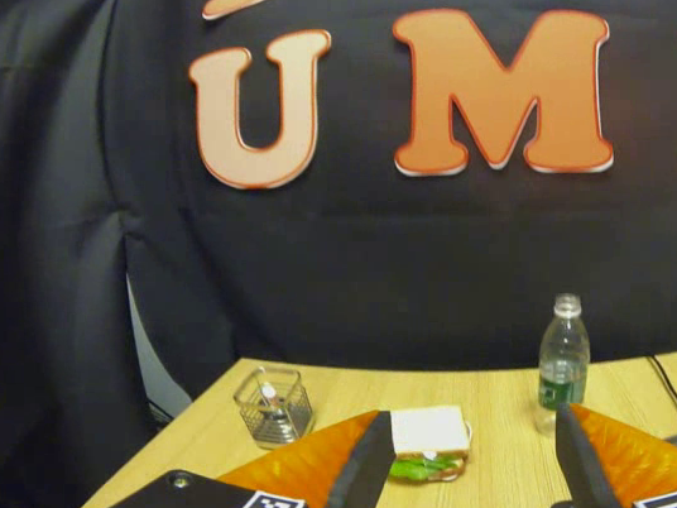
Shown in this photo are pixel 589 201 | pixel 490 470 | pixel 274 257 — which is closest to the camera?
pixel 490 470

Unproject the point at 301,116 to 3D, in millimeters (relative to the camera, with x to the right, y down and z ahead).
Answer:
(-75, -261, 663)

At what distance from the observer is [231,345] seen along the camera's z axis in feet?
2.975

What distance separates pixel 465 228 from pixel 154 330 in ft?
2.294

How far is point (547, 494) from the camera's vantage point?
0.324 meters

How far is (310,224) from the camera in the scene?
2.362 feet

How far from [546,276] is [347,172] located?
391 millimetres

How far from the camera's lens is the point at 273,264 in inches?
30.46

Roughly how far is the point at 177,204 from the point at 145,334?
1.064ft

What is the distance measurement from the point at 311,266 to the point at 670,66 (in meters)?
0.758

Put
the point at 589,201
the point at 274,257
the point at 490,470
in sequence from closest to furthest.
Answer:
the point at 490,470 < the point at 589,201 < the point at 274,257

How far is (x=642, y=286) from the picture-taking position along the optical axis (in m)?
0.554

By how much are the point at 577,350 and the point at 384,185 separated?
421 mm

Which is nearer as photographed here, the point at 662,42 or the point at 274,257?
the point at 662,42

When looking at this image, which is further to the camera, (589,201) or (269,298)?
(269,298)

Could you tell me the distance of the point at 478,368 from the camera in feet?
2.319

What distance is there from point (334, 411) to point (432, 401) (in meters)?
0.149

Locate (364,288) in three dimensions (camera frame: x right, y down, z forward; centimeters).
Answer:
(4.5, 7.1, 72.5)

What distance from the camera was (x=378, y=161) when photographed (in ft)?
2.116

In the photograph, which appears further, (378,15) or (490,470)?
(378,15)

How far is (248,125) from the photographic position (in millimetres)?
704

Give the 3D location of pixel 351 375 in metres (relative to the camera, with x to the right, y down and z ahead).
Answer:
(0.012, 0.236, 0.669)

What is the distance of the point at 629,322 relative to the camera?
0.581 m
